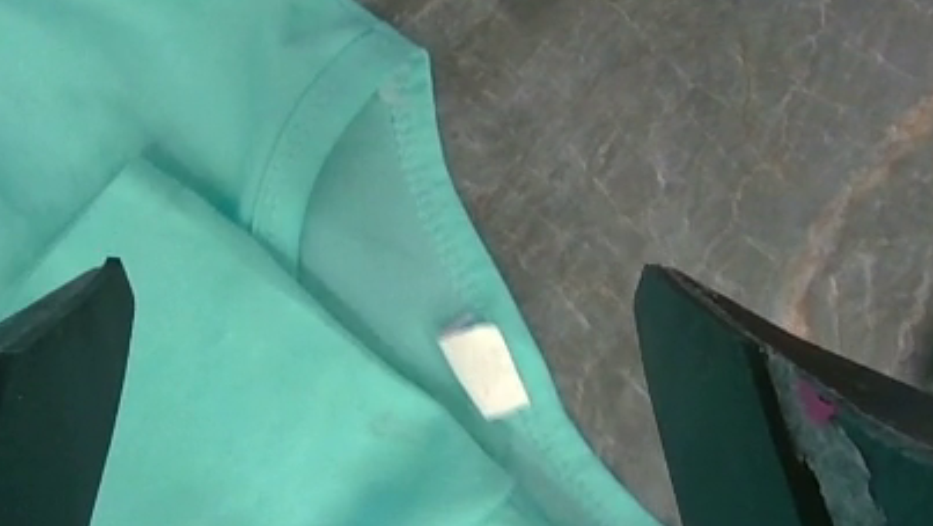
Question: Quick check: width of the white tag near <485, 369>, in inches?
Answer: 0.6 inches

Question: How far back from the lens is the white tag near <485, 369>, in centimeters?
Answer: 25.2 centimeters

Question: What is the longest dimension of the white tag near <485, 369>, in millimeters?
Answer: 26 millimeters

